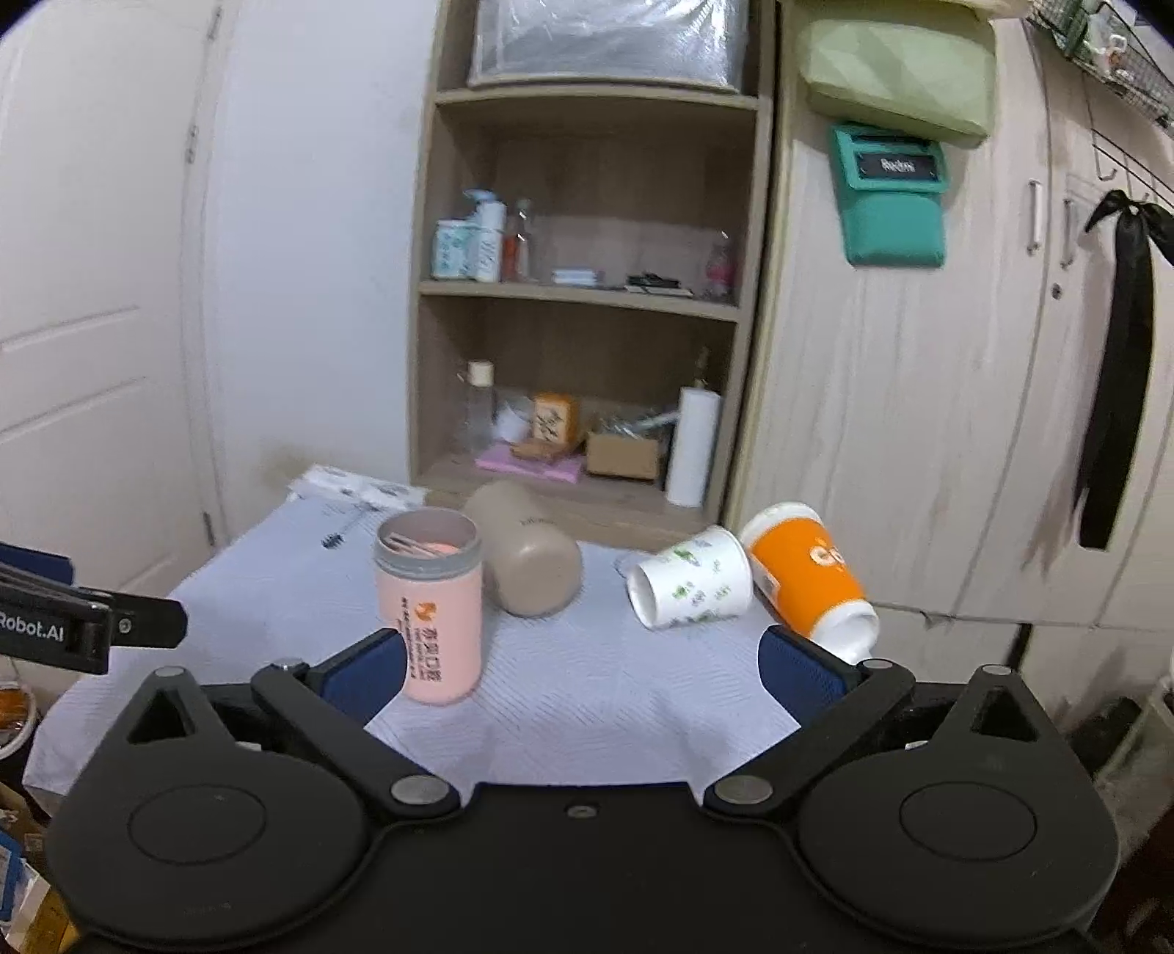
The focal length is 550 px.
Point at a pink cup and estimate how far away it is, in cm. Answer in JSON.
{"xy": [430, 597], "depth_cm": 27.8}
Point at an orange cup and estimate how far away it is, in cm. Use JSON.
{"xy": [800, 571], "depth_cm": 41.1}
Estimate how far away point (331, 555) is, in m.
0.463
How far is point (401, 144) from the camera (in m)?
0.961
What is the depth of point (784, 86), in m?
0.500
